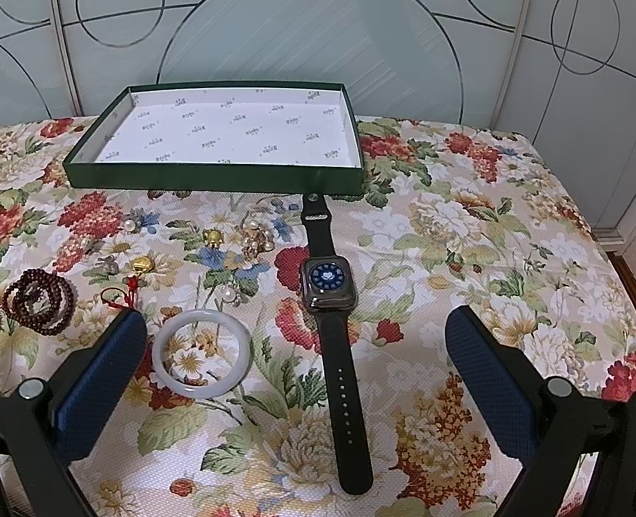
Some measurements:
what depth is point (170, 171) at
Answer:
0.325 m.
Determine whether point (288, 450) or point (501, 367) is closer to the camera.
Answer:
Point (501, 367).
Point (24, 96) — depth?
Answer:
0.432 m.
